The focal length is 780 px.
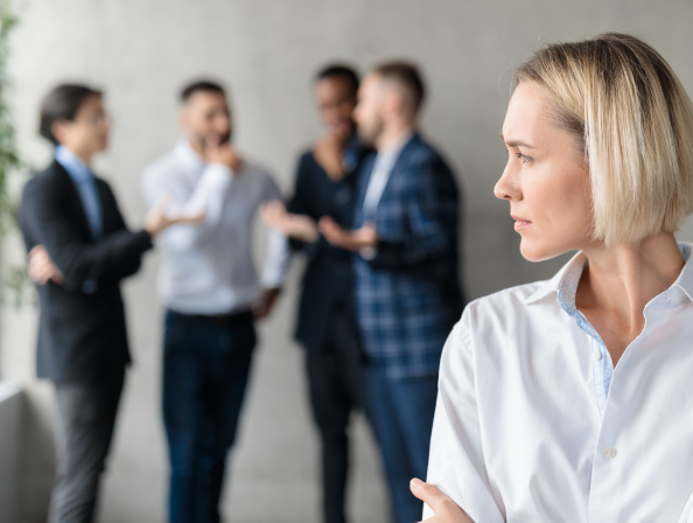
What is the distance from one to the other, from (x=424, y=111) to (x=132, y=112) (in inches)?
51.7

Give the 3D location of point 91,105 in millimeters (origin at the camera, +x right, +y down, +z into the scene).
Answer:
(-909, -555, 2840)

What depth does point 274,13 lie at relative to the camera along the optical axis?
11.5 ft

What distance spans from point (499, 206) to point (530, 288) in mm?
2284

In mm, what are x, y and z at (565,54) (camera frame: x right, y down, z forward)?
(310, -293, 1110)

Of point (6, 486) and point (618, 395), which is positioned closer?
point (618, 395)

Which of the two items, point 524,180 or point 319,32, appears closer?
point 524,180

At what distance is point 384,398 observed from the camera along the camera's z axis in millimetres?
2898

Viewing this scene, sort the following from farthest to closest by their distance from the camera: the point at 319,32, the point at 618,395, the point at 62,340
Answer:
the point at 319,32
the point at 62,340
the point at 618,395

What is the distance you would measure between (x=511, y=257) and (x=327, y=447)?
46.2 inches

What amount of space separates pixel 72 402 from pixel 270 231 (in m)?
1.22

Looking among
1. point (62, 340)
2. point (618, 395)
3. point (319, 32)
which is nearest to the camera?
point (618, 395)

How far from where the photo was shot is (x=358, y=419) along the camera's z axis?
11.9 ft

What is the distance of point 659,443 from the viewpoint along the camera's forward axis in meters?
1.06

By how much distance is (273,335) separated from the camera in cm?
364

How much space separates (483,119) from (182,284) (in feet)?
4.87

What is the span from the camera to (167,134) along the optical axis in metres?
3.60

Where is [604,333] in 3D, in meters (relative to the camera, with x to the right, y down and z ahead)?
(0.40, 0.11, 1.20)

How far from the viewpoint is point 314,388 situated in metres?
3.28

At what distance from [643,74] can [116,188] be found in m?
2.95

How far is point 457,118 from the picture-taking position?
347cm

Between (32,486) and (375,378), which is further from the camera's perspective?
(32,486)

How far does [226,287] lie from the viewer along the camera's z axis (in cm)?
310
